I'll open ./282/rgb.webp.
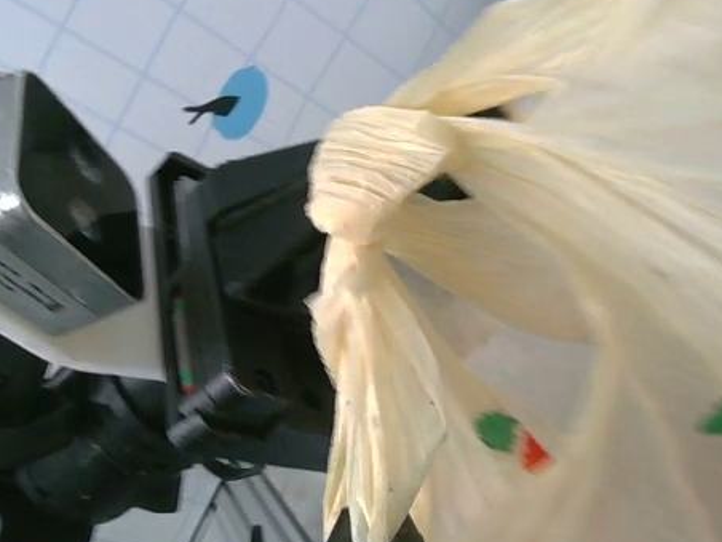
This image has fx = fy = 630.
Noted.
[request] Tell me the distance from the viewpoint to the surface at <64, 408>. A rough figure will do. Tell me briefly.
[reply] Close to 20 centimeters.
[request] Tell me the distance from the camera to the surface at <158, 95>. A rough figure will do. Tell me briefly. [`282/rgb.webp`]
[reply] The camera is 66 centimeters from the surface at <158, 95>.
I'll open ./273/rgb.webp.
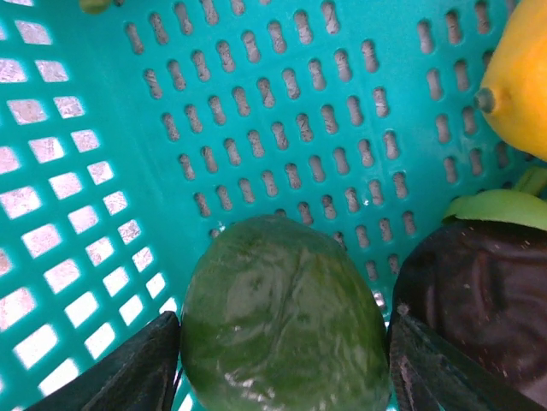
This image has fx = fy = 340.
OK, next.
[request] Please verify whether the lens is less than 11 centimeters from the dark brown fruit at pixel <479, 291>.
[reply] yes
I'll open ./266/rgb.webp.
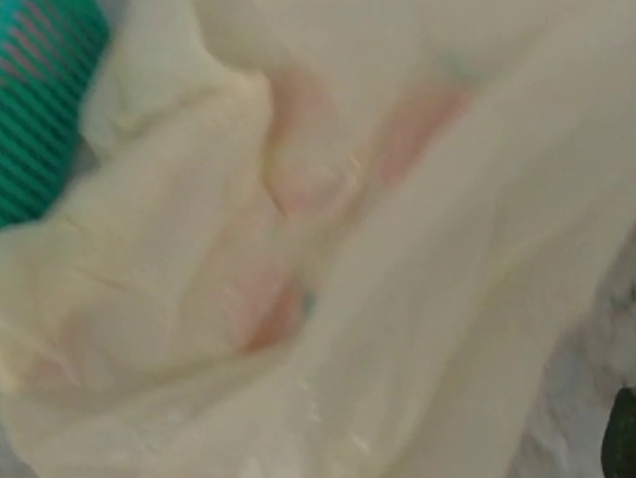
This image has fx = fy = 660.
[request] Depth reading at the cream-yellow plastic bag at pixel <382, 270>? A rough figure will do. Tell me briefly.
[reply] Maybe 20 centimeters.
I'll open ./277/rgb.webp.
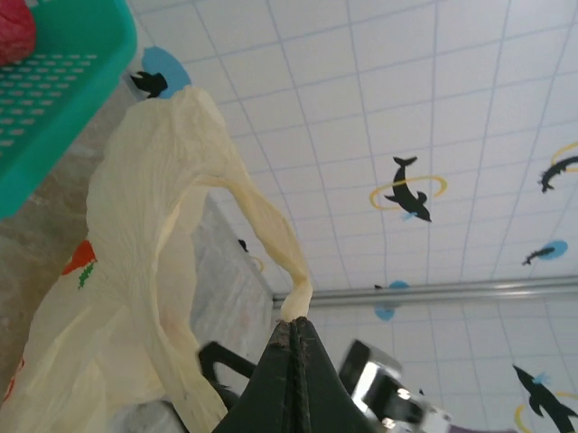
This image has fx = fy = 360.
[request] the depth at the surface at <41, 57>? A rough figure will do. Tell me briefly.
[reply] I'd say 27 centimeters.
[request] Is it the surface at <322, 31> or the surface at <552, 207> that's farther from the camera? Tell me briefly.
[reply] The surface at <552, 207> is the farther one.
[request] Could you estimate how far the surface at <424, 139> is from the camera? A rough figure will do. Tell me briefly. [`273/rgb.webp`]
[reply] 11 centimeters, roughly.
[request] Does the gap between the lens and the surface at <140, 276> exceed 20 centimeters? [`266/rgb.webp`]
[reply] yes
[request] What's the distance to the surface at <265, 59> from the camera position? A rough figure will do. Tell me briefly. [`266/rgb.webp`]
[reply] Close to 35 centimeters.
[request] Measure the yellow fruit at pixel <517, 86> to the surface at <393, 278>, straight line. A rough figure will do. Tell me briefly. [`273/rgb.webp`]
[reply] Best guess: 8 centimeters.
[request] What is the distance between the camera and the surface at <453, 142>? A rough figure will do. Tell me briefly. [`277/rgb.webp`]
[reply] 52 centimeters, roughly.
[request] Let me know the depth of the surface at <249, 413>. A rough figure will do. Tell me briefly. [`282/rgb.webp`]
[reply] I'd estimate 15 centimeters.
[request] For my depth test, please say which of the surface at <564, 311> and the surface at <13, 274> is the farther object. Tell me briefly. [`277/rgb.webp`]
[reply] The surface at <564, 311> sits farther back.
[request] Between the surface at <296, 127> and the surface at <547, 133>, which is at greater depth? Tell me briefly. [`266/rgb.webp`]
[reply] The surface at <296, 127>, by depth.
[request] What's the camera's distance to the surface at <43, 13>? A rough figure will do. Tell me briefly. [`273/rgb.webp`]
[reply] Somewhere near 10 centimeters.
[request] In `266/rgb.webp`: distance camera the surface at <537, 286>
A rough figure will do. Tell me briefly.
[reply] Approximately 25 centimeters.
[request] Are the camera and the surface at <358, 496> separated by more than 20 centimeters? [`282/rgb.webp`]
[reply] no
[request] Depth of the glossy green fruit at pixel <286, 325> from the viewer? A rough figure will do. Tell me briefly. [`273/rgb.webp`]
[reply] It's roughly 8 centimeters from the lens.
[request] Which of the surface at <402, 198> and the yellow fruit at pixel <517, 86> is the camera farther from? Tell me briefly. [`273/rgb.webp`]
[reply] It's the surface at <402, 198>.
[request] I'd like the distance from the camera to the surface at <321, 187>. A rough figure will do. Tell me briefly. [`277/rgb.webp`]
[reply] Around 62 centimeters.
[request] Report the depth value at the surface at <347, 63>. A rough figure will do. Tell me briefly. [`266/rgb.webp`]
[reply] Its depth is about 34 centimeters.
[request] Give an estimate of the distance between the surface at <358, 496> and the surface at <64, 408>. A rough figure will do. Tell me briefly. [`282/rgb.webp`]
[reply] My estimate is 15 centimeters.
